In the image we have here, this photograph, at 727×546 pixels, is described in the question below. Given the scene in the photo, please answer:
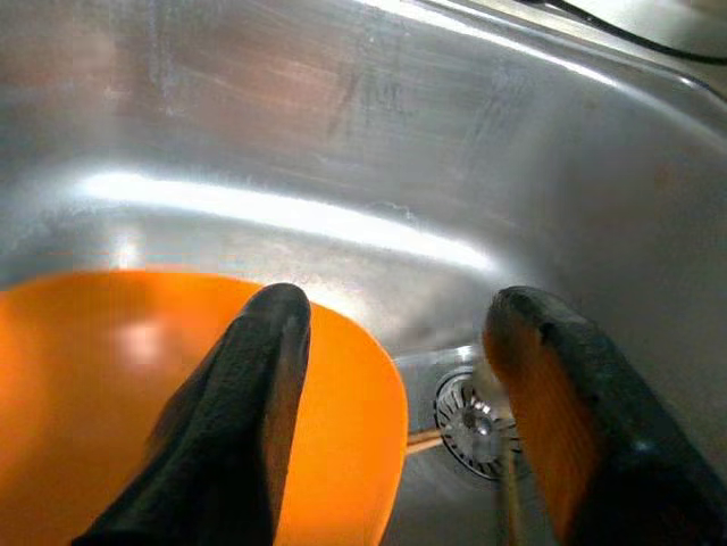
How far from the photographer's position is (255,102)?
0.311 metres

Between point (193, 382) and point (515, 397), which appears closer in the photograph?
point (193, 382)

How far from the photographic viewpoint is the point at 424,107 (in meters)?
0.327

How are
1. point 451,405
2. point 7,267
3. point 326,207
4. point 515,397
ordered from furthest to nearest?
point 326,207 > point 451,405 > point 7,267 > point 515,397

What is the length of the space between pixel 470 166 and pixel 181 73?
22.1 cm

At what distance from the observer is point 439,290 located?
379mm

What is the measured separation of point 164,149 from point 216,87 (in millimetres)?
60

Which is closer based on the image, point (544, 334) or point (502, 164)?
point (544, 334)

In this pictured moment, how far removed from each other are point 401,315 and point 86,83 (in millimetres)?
261

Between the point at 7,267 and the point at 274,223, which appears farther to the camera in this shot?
the point at 274,223

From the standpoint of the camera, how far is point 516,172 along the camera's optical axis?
362 millimetres

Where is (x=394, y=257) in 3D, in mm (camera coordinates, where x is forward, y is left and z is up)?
(382, -27, 8)

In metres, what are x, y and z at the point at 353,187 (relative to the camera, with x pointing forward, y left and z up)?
(0.371, 0.007, 0.065)

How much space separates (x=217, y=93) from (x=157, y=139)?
5.5 cm

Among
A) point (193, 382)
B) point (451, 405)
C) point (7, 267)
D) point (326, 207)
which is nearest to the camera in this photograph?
point (193, 382)

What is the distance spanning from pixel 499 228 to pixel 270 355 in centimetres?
35.4

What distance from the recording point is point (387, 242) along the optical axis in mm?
386

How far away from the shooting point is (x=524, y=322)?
8.4cm

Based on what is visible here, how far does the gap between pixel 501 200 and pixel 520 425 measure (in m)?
0.320

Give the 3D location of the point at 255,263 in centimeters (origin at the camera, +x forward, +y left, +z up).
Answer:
(33.4, 7.9, 0.2)

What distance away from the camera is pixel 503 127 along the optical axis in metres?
0.341

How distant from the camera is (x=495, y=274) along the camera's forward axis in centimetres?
39.6

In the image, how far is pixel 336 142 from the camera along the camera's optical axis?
0.341 meters
